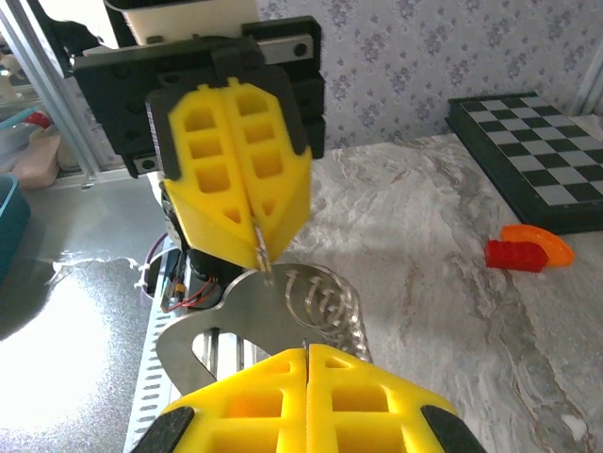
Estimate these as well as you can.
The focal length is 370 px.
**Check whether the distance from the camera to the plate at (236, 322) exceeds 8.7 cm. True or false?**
true

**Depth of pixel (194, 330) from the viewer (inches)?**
approx. 5.3 in

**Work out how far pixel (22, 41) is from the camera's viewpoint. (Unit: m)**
approx. 0.552 m

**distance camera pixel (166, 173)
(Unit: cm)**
approx. 12.0 cm

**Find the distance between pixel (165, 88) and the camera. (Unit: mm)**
approx. 133 mm

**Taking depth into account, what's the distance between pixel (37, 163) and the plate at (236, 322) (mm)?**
approx. 774 mm

